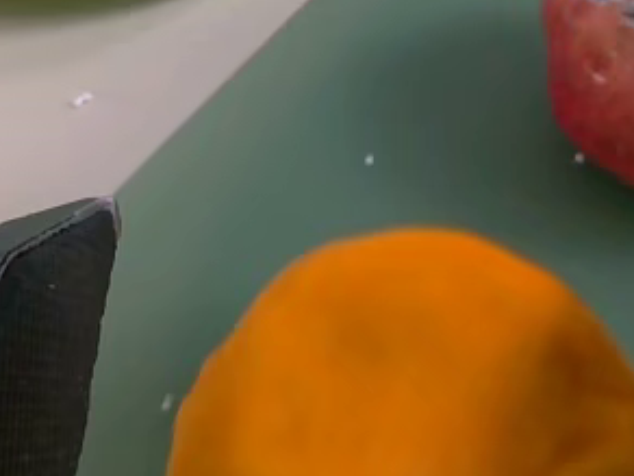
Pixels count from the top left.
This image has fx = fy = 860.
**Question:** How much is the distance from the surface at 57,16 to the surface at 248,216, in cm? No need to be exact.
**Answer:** 8 cm

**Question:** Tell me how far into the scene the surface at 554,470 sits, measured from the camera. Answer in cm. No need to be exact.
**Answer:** 10 cm

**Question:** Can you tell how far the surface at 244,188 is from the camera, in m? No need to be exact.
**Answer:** 0.18 m

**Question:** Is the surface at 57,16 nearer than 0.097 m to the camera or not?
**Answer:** no

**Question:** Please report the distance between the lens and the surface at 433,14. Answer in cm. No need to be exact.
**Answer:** 22 cm

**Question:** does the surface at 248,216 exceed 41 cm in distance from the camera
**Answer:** no

